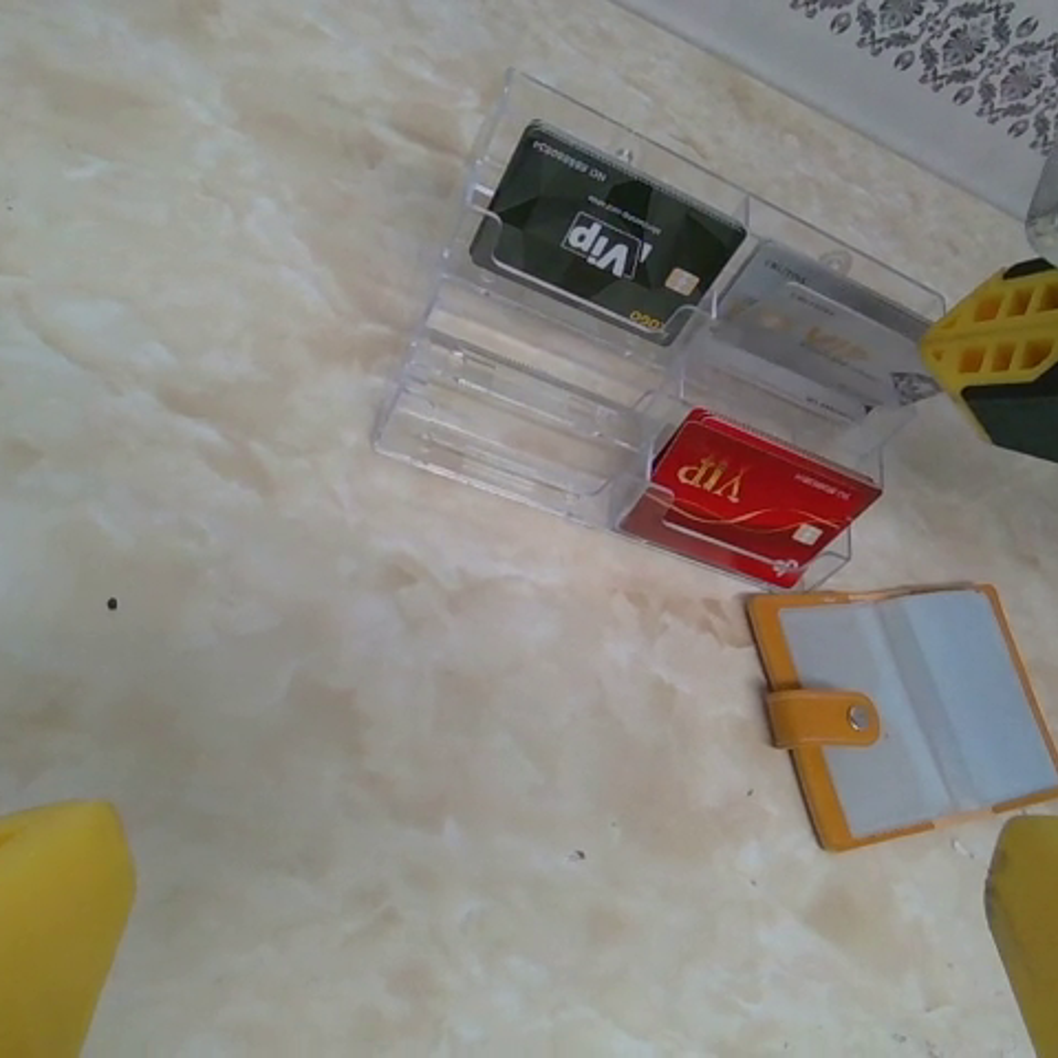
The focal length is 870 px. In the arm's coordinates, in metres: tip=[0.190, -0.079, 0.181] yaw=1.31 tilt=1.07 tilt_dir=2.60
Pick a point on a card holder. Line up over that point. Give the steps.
Card holder: pixel (911, 713)
Where the gripper would land: (258, 969)
Gap right in the image ≈ 0.248 m
Gap up in the image ≈ 0.107 m
Image right, in the arm's axes = (cos(yaw), sin(yaw)) = (cos(1.31), sin(1.31)) = (0.258, 0.966)
Image up, in the arm's axes = (-sin(yaw), cos(yaw)) = (-0.966, 0.258)
Move = gap right × image right + gap up × image up = 0.248 × (0.258, 0.966) + 0.107 × (-0.966, 0.258) = (-0.039, 0.267) m
Goal = tip + move = (0.190, -0.079) + (-0.039, 0.267) = (0.151, 0.188) m
Length of the move = √((-0.039)² + 0.267²) = 0.270 m
Lined up before the move (within 0.02 m)? 0.270 ≥ 0.02, so no
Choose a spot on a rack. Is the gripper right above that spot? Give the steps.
Rack: pixel (490, 417)
Where the gripper would land: (258, 969)
Gap right in the image ≈ 0.054 m
Gap up in the image ≈ 0.202 m
Image right, in the arm's axes = (cos(yaw), sin(yaw)) = (cos(1.31), sin(1.31)) = (0.258, 0.966)
Image up, in the arm's axes = (-sin(yaw), cos(yaw)) = (-0.966, 0.258)
Move = gap right × image right + gap up × image up = 0.054 × (0.258, 0.966) + 0.202 × (-0.966, 0.258) = (-0.181, 0.104) m
Goal = tip + move = (0.190, -0.079) + (-0.181, 0.104) = (0.009, 0.025) m
Length of the move = √((-0.181)² + 0.104²) = 0.209 m
Lined up (within 0.02 m)? 0.209 ≥ 0.02, so no
